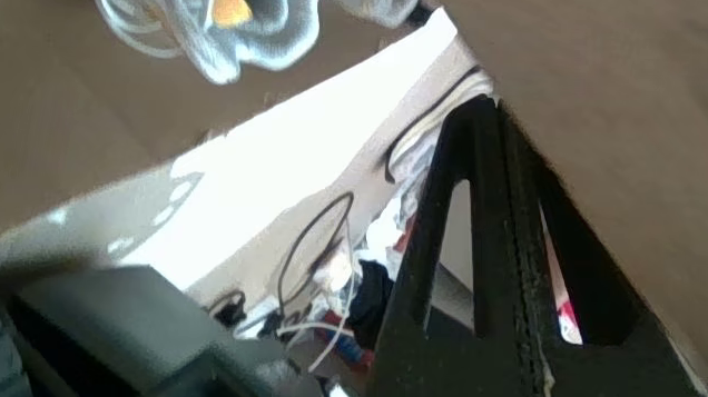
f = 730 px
<question>depth from camera for pixel x=219, y=265
[A] 40cm
[B] 194cm
[C] 18cm
[D] 88cm</question>
<answer>[D]</answer>
<question>In this picture, how far from the camera is pixel x=95, y=9?
[A] 36cm
[B] 63cm</question>
<answer>[A]</answer>
<question>depth from camera for pixel x=266, y=194
[A] 47cm
[B] 85cm</question>
<answer>[B]</answer>
<question>What's the distance to pixel x=118, y=55 from the camera position?
[A] 19cm
[B] 35cm</question>
<answer>[B]</answer>
<question>How far is pixel x=219, y=265 located from pixel x=75, y=227?
[A] 9cm
[B] 32cm
[C] 5cm
[D] 17cm</question>
<answer>[B]</answer>
<question>Pixel x=392, y=110 closer than pixel x=190, y=218?
[A] Yes
[B] No</question>
<answer>[B]</answer>
